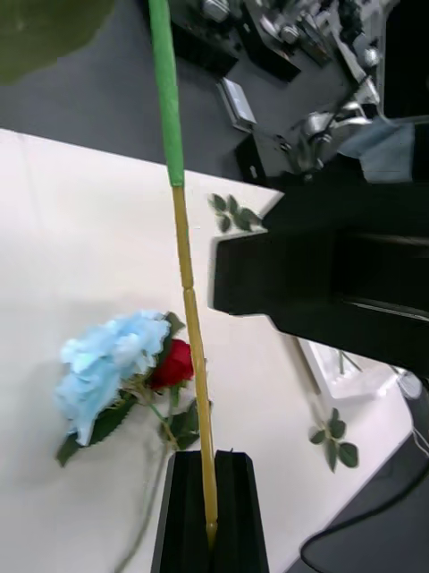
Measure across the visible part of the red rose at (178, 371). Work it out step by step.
True span ≈ 4.3 cm
Edge pixels: (163, 362), (190, 378)
Span in the image = √((190 - 163)² + (378 - 362)²) = 31 px
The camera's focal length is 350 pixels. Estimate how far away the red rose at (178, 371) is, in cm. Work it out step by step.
Depth = focal length × true span / span in the image = 350 × 4.3 / 31 = 48.5 cm
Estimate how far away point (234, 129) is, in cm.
265.8
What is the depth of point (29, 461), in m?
0.37
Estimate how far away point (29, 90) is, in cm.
156.4
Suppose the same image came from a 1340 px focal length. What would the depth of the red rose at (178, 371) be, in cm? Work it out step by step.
Depth = focal length × true span / span in the image = 1340 × 4.3 / 31 = 185.9 cm
